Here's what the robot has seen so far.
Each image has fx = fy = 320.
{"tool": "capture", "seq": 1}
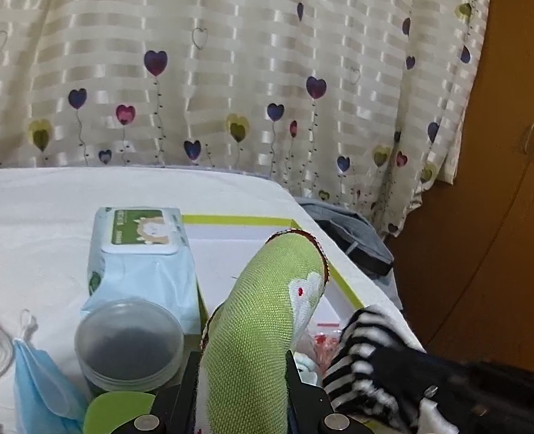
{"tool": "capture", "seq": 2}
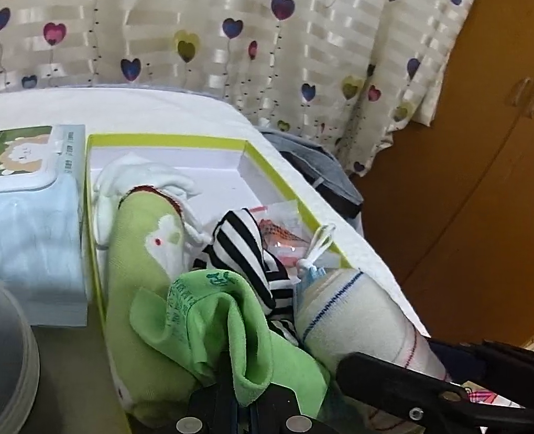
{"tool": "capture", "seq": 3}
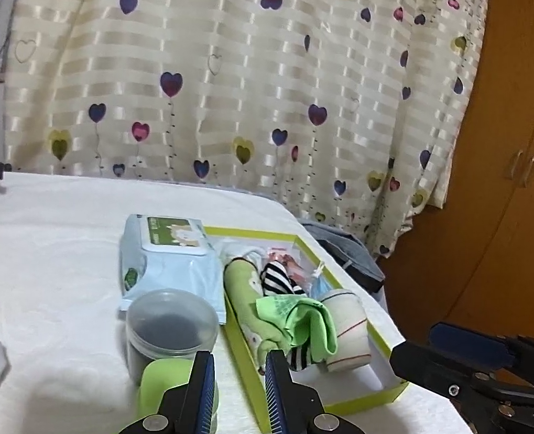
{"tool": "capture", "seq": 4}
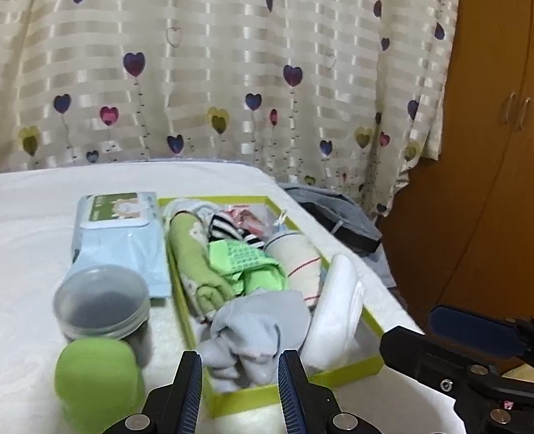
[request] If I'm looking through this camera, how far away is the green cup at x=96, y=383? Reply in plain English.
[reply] From the lens, the green cup at x=96, y=383 is about 133 millimeters away.
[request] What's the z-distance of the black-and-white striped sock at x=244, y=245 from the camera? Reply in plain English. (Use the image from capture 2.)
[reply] The picture puts the black-and-white striped sock at x=244, y=245 at a depth of 163 millimeters.
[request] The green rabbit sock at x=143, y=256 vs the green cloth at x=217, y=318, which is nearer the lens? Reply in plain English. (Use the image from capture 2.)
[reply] Looking at the green rabbit sock at x=143, y=256 and the green cloth at x=217, y=318, the camera sits closer to the green cloth.
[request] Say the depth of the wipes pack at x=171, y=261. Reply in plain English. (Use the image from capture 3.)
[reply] The camera sees the wipes pack at x=171, y=261 at a depth of 274 millimeters.
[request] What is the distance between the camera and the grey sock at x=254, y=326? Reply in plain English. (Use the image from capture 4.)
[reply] Seen from the camera, the grey sock at x=254, y=326 lies at a depth of 187 millimeters.
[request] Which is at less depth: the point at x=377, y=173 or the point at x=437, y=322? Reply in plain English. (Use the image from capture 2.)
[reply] For the point at x=377, y=173 versus the point at x=437, y=322, closer to the camera is the point at x=437, y=322.
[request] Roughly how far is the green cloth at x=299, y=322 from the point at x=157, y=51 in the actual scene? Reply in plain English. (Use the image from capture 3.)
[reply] Measured in 3D, the distance from the green cloth at x=299, y=322 to the point at x=157, y=51 is 708 millimeters.
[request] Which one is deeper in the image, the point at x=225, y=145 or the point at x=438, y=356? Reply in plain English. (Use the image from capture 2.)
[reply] Of the point at x=438, y=356 and the point at x=225, y=145, the more remote from the camera is the point at x=225, y=145.
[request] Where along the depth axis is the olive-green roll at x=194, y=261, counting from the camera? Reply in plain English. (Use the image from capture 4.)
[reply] The distance from the camera to the olive-green roll at x=194, y=261 is 250 millimeters.
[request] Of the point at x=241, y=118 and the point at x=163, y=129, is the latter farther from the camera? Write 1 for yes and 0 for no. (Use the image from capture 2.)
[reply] 0
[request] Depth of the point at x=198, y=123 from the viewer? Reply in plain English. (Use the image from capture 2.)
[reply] The depth at the point at x=198, y=123 is 399 millimeters.
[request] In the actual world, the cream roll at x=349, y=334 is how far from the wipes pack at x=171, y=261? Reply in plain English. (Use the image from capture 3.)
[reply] Measured in 3D, the distance from the cream roll at x=349, y=334 to the wipes pack at x=171, y=261 is 173 millimeters.
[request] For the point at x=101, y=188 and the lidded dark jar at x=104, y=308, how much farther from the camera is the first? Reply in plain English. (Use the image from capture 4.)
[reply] The camera's distance to the point at x=101, y=188 is greater than its distance to the lidded dark jar at x=104, y=308 by 280 millimeters.
